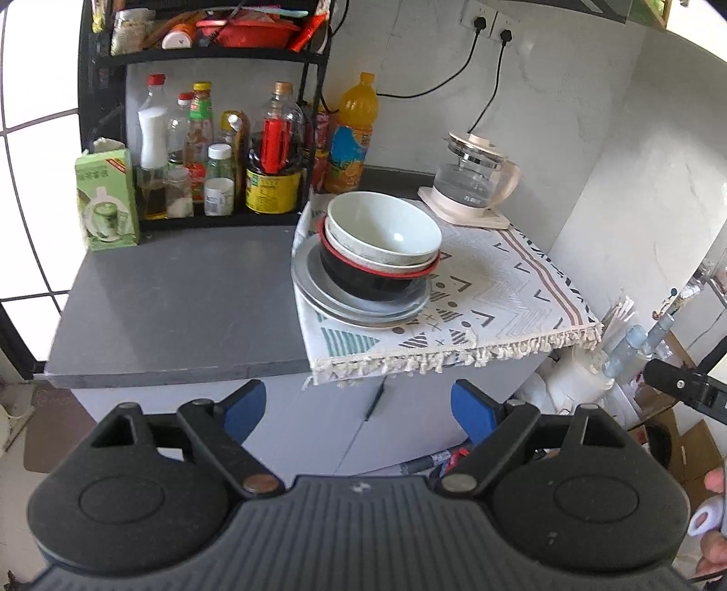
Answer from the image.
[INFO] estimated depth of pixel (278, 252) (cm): 55
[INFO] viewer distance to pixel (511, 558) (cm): 4
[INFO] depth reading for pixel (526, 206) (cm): 108
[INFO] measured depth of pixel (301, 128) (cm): 53
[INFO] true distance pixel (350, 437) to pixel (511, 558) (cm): 68
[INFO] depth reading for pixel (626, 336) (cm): 81
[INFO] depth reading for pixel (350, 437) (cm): 67
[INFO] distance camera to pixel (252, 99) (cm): 58
